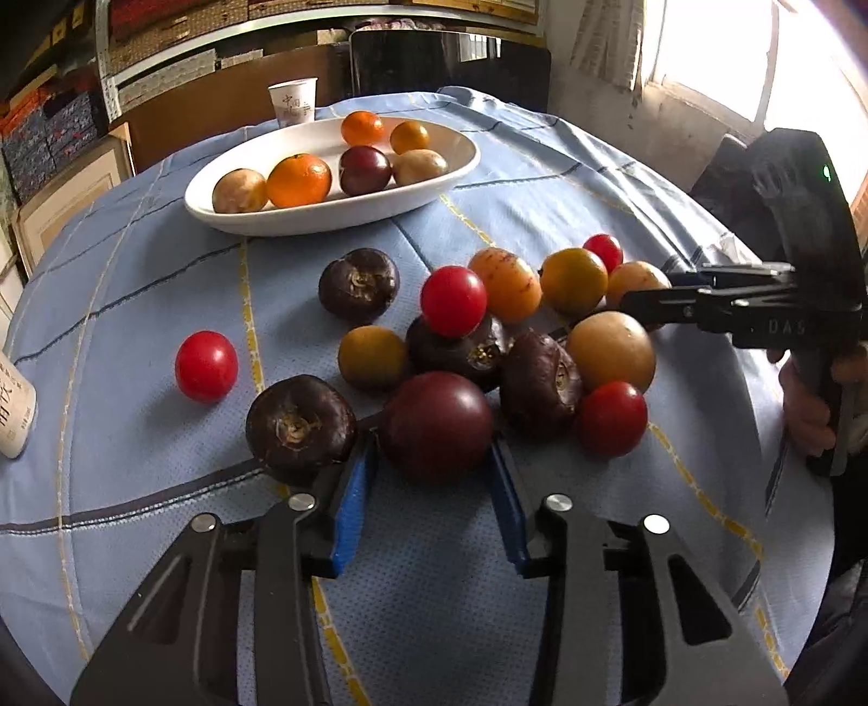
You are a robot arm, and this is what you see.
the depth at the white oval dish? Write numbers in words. seven inches
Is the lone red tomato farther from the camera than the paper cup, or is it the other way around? the paper cup
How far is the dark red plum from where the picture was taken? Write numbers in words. four inches
